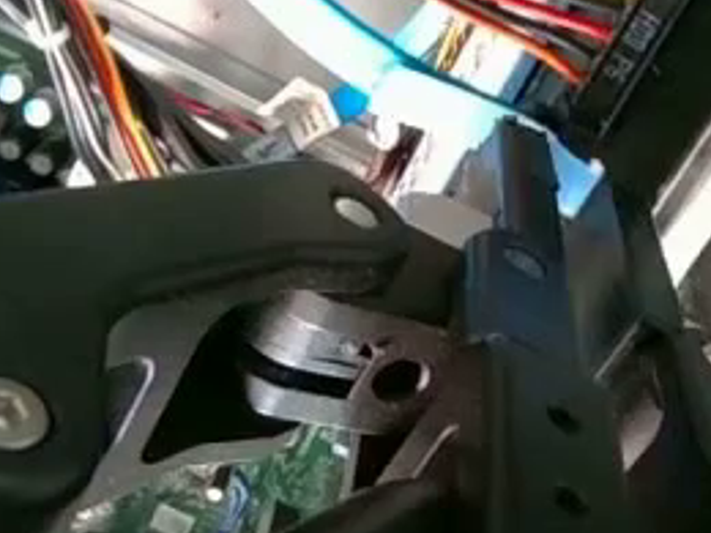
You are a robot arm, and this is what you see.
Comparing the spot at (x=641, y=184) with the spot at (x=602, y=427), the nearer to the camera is the spot at (x=602, y=427).
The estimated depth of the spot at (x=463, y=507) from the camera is 8.4cm.
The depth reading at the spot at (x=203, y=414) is 11.1cm.
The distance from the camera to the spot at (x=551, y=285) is 11.3cm.
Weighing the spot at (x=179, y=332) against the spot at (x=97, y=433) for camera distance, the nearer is the spot at (x=97, y=433).
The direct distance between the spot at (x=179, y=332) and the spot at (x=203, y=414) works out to 1.8cm.
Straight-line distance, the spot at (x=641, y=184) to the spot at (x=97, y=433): 11.1cm.
